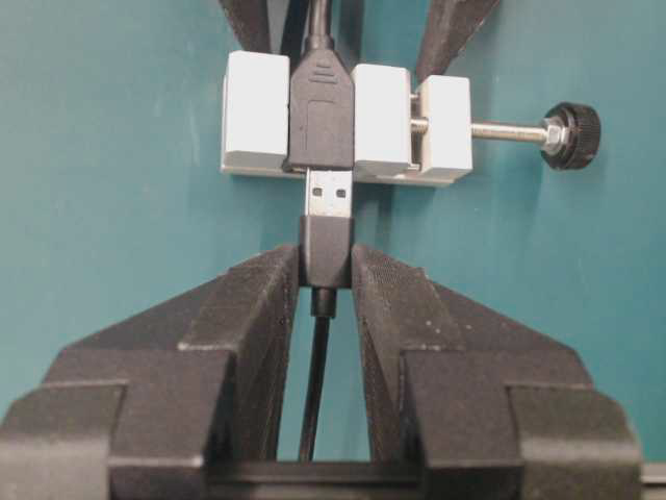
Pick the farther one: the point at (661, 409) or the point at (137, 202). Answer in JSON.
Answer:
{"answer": "point at (661, 409)"}
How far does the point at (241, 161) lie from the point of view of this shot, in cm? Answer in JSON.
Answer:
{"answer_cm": 17.6}
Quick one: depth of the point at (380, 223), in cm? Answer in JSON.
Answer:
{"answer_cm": 19.9}
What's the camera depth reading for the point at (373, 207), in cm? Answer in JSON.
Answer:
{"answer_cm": 19.8}
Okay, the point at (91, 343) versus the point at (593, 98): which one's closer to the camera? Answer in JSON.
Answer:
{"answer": "point at (91, 343)"}
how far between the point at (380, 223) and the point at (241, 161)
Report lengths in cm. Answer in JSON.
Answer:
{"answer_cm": 4.6}
